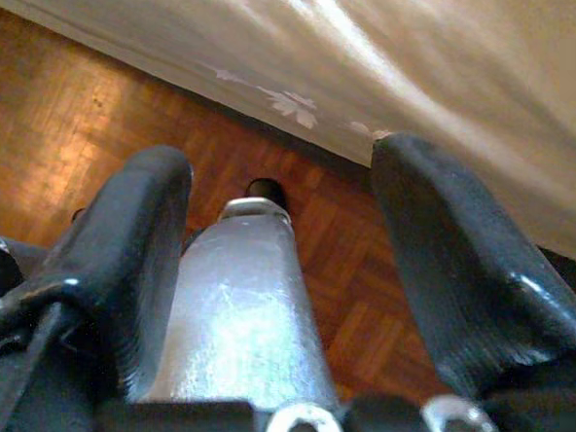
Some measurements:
Checking the surface at (141, 133) against the surface at (411, 145), the one with less depth is the surface at (411, 145).
From the surface at (502, 19) to the surface at (469, 208) it is 178 mm.
The surface at (469, 208) lies at roughly 64 mm from the camera.
Relative to the camera, the surface at (205, 44) sits at a depth of 308 mm.
